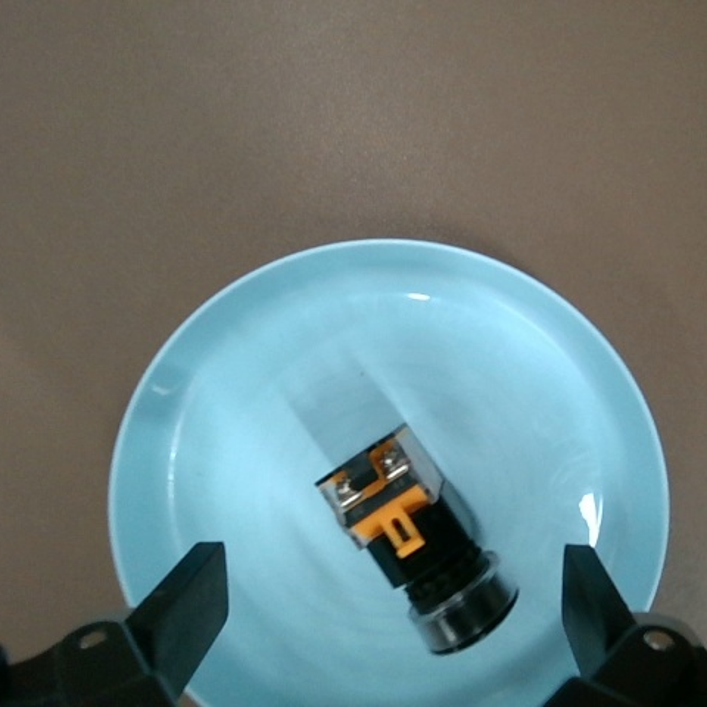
By how much should the gripper move forward to bring its tips level with the blue plate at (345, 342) (centimetres)? Digits only.
3.6
Sideways move to line up with the blue plate, please. In centimetres, please. Digits only. Use signs: + is right.
-1.9
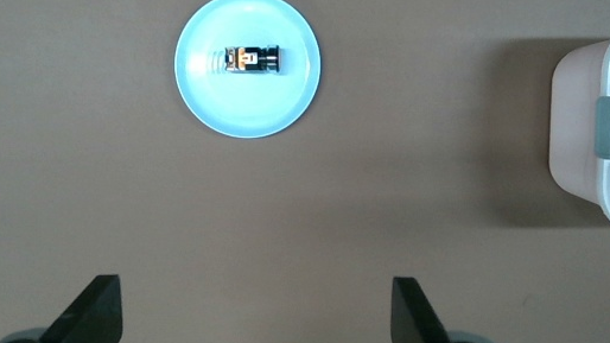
By how much should the gripper move forward to bring its tips level with the blue plate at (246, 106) (centimetres)? Digits only.
44.4
Sideways move to line up with the blue plate, please. In centimetres, please. Digits only. Positive means right.
-4.1
